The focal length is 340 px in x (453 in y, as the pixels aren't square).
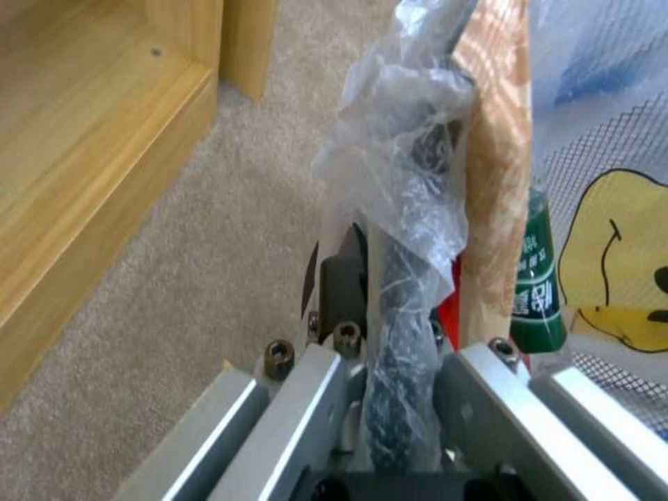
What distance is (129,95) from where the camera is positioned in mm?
439

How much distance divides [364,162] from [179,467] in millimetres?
83

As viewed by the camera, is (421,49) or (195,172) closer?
(421,49)

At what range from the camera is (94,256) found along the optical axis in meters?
0.399

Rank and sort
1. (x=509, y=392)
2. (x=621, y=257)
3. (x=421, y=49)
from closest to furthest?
(x=509, y=392)
(x=421, y=49)
(x=621, y=257)

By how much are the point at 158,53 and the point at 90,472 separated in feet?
1.348

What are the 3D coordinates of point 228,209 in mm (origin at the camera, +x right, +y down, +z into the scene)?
(-163, -51, 533)

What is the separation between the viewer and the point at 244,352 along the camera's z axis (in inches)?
18.20

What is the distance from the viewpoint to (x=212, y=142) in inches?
22.48

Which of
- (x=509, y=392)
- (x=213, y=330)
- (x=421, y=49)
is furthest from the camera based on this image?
(x=213, y=330)

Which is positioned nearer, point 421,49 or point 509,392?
point 509,392

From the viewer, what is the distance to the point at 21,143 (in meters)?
0.367

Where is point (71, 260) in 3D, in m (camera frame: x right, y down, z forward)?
(-0.279, 0.006, 0.359)

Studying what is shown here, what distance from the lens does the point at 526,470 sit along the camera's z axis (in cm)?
6.9

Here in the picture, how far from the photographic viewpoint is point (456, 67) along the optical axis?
0.321ft

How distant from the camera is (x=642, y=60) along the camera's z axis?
0.440 ft

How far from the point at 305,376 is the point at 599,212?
0.199 meters

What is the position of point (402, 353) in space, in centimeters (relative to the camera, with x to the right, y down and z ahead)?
(2.0, 2.1, 9.7)

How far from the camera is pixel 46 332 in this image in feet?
1.192

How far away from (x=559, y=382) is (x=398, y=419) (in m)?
0.041

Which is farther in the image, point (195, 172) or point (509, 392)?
point (195, 172)

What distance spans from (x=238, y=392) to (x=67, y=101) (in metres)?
0.466

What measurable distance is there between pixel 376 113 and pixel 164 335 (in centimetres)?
40.9
